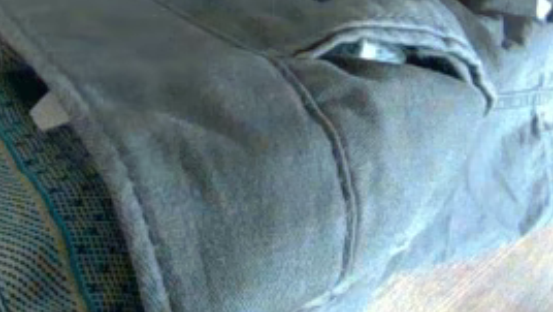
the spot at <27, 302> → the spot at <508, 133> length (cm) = 34.3
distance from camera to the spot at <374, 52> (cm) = 21.5
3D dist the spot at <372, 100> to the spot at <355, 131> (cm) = 1.6
